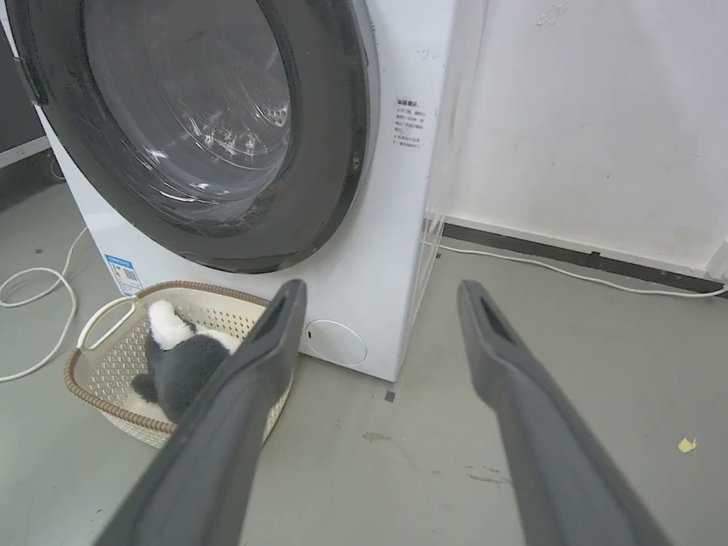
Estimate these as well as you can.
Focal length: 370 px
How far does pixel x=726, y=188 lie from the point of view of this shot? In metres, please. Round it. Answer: 0.75 metres
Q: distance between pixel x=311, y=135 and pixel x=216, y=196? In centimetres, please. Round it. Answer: 22 centimetres
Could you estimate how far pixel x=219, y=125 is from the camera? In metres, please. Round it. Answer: 0.51 metres
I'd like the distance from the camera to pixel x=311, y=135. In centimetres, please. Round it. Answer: 38 centimetres
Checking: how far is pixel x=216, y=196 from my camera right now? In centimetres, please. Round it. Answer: 53 centimetres
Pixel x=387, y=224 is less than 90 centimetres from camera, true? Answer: yes
